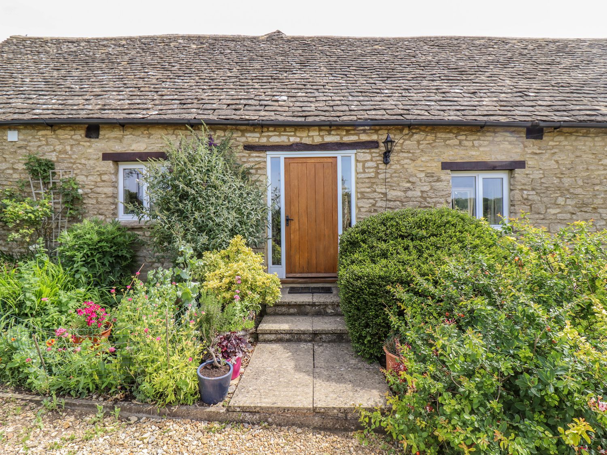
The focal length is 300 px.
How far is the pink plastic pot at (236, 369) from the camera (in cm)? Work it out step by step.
Edge pixels: (238, 356), (234, 379)
Actual size: about 26.3 cm
Size in pixels = sqrt((238 - 234)^2 + (379 - 356)^2) = 23 px
Depth = focal length * actual size / size in pixels = 300 * 26.3 / 23 = 343.0 cm
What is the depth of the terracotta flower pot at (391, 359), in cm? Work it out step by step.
Edge pixels: (385, 345), (388, 370)
Actual size: about 26.8 cm
Size in pixels = sqrt((388 - 385)^2 + (370 - 345)^2) = 25 px
Depth = focal length * actual size / size in pixels = 300 * 26.8 / 25 = 321.6 cm
